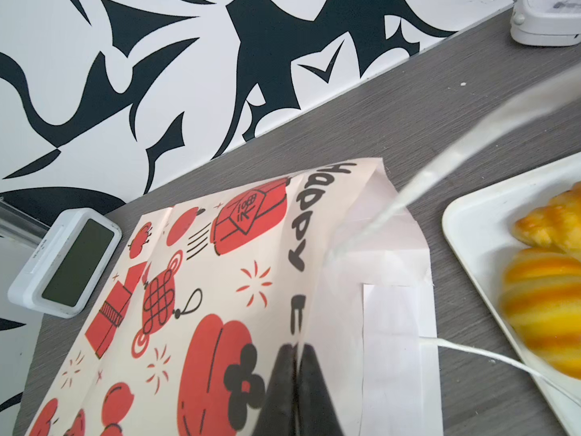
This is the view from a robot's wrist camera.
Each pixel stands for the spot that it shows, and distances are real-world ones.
(1) How much distance lies between pixel 571,252 and pixel 172,150, point to point? Tell me briefly.
Solution: Best guess: 54 centimetres.
(2) How much distance lies between pixel 204,425 and pixel 435,304, point to point? Tell me briefly.
Solution: Best guess: 23 centimetres.
(3) How much distance lies between pixel 453,298 and pixel 530,370, point to point? Tell me briefly.
Solution: Best guess: 7 centimetres.
